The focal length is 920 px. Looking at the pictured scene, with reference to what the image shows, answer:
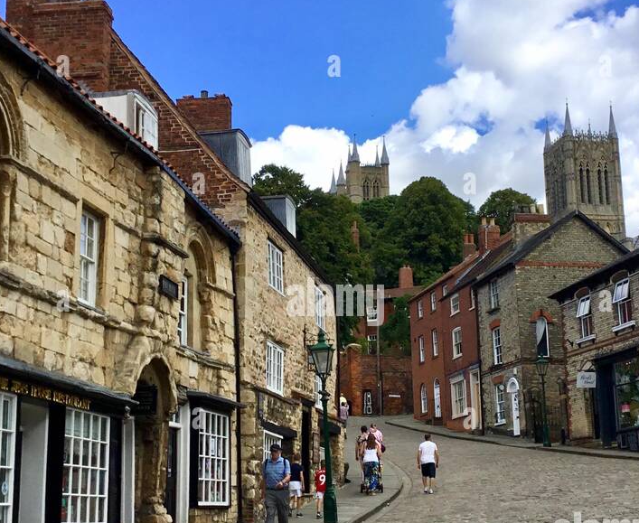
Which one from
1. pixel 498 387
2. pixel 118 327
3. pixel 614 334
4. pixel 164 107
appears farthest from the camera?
pixel 498 387

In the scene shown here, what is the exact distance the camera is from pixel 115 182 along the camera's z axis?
14.5 m

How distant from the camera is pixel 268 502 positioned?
15.8 metres

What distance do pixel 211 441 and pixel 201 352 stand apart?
173cm

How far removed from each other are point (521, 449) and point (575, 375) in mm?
5253

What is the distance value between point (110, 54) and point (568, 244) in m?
29.3

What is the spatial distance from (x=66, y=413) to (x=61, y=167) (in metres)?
3.37

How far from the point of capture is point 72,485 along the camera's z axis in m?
12.1

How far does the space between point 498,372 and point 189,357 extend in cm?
2915

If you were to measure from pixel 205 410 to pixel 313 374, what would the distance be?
10256 millimetres

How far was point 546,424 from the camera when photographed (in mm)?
35723

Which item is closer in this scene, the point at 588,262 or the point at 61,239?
the point at 61,239

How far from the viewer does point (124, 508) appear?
1471 centimetres

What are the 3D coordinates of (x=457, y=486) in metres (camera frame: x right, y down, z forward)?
(3.77, 6.13, 24.48)

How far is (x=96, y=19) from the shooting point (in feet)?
62.9

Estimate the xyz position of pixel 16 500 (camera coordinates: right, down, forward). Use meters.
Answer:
(-3.80, 3.00, 11.34)

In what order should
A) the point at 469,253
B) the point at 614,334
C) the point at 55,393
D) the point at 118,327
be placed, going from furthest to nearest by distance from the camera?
the point at 469,253 → the point at 614,334 → the point at 118,327 → the point at 55,393

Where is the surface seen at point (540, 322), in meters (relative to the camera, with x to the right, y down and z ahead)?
(10.16, 2.83, 41.78)

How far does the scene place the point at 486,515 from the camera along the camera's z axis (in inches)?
709

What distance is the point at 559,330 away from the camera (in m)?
42.1

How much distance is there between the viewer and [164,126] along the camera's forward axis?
2127 cm

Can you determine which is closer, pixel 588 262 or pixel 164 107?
pixel 164 107
